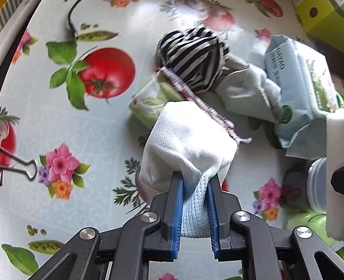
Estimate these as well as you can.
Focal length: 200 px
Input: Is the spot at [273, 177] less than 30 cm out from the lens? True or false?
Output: true
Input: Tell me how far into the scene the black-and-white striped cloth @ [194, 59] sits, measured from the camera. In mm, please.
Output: approximately 186 mm
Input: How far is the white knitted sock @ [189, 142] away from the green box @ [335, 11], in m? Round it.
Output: approximately 0.41 m
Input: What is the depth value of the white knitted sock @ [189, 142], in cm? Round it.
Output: approximately 12 cm
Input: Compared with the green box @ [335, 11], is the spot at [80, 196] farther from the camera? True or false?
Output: false
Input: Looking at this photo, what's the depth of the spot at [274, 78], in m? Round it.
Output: approximately 0.24 m
